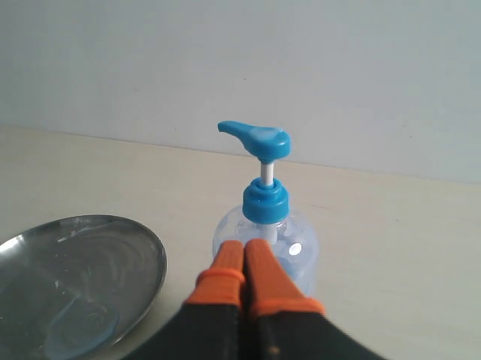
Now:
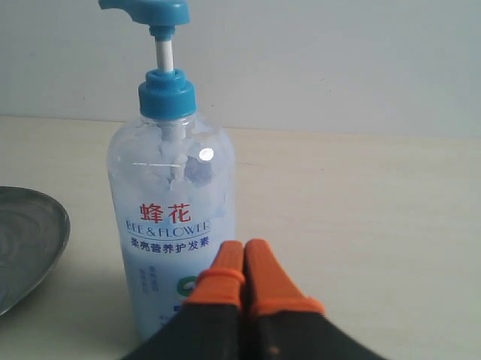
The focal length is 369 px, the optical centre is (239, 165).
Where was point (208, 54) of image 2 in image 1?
[290, 97]
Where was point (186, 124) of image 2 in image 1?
[280, 226]
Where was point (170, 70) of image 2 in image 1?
[270, 184]
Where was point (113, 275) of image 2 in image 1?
hidden
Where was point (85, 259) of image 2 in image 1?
[178, 294]
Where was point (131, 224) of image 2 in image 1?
hidden
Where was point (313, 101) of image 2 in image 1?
[393, 145]
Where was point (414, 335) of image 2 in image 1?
out of view
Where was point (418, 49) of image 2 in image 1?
out of view
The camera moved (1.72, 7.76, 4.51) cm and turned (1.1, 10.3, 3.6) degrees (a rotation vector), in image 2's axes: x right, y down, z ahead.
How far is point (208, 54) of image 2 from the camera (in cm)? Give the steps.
In image 1: (290, 97)
Lens distortion: small
With the camera's turn undone = (290, 97) rotated by (-1.1, -10.3, -3.6) degrees = (219, 104)
Parallax in y = 104 - 54 = 50 px
Pixels from centre = 104 - 165 = -61 px
Depth = (focal length * move down - pixels from centre * move ahead) / parallax = (369 * 7.76 - (-61) * 4.51) / 50 = (2863.44 - (-275.11)) / 50 = 3138.55 / 50 = 62.8 cm
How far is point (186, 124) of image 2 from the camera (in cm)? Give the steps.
In image 1: (280, 226)
Lens distortion: small
With the camera's turn undone = (280, 226) rotated by (-1.1, -10.3, -3.6) degrees = (217, 232)
Parallax in y = 232 - 124 = 108 px
Pixels from centre = 232 - 165 = 67 px
Depth = (focal length * move down - pixels from centre * move ahead) / parallax = (369 * 7.76 - 67 * 4.51) / 108 = (2863.44 - 302.17) / 108 = 2561.27 / 108 = 23.7 cm
